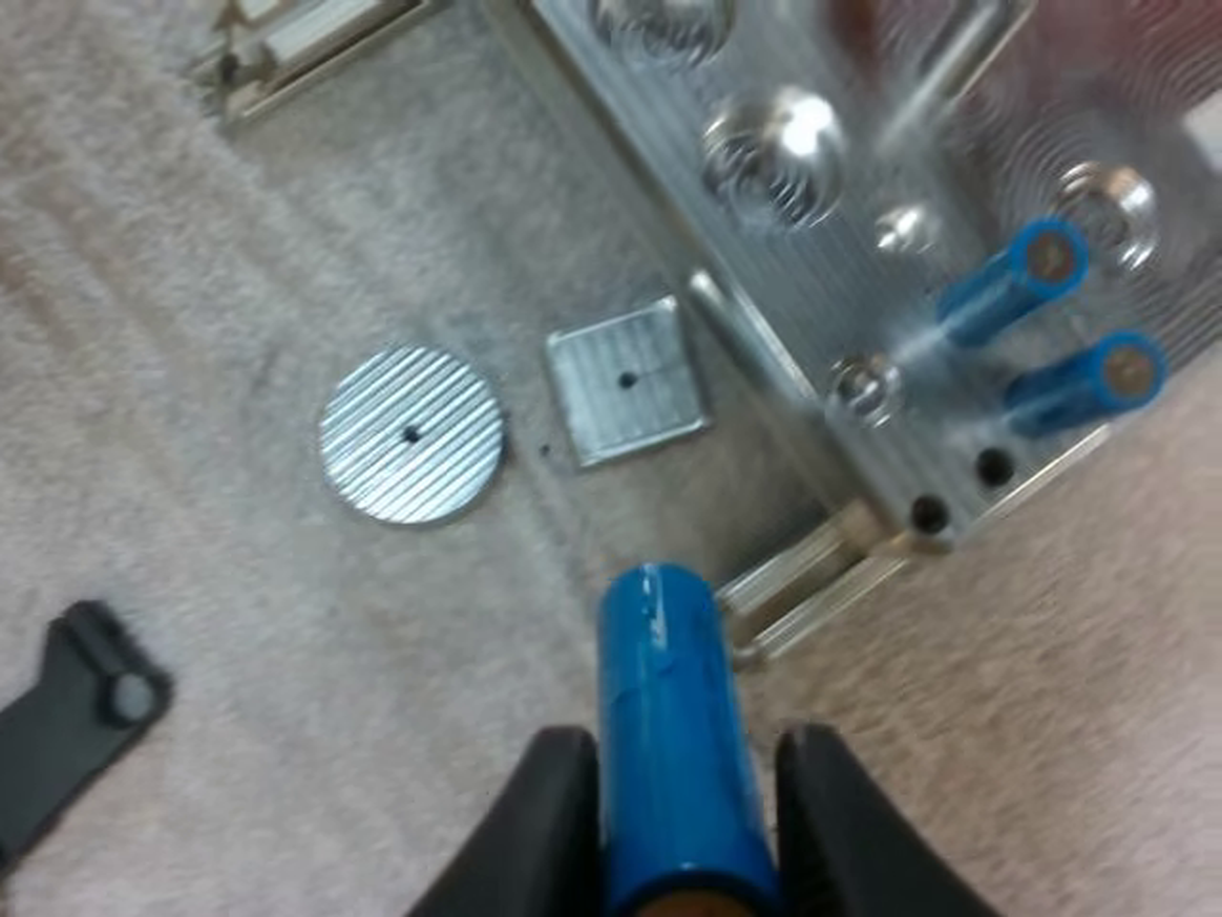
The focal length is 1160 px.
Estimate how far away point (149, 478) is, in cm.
34.4
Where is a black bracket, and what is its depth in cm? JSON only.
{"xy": [100, 696], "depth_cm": 32.6}
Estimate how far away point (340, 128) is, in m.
0.361
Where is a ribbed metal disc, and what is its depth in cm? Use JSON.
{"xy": [413, 428], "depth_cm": 32.6}
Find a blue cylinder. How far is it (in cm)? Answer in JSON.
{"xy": [1041, 266], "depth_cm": 26.9}
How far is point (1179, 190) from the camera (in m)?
0.324
